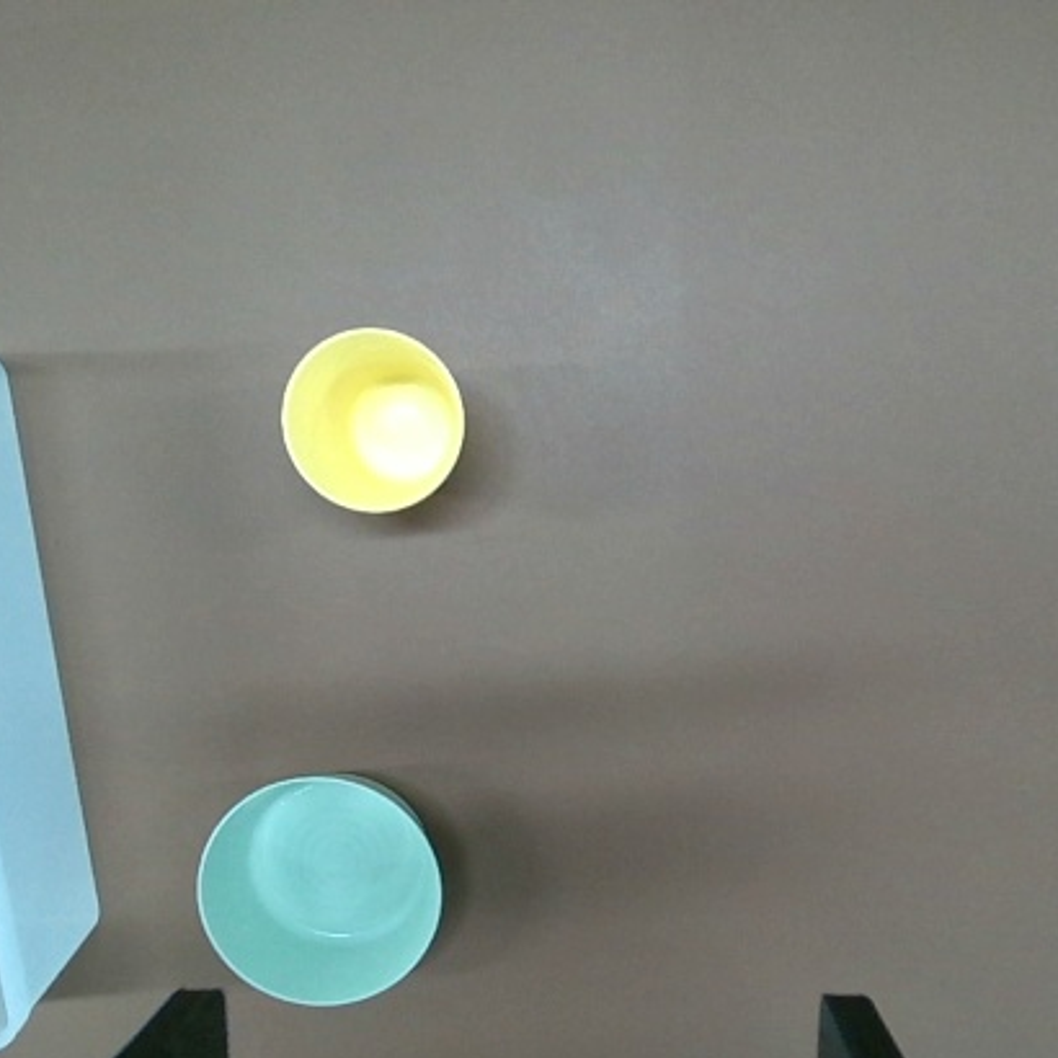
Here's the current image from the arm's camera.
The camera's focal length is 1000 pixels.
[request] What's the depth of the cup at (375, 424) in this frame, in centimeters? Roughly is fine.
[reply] 49 cm.
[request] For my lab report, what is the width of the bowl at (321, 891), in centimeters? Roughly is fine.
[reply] 12 cm.
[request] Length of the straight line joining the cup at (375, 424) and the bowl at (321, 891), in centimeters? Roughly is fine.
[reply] 24 cm.
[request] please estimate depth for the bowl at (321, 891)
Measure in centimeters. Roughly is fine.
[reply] 52 cm.
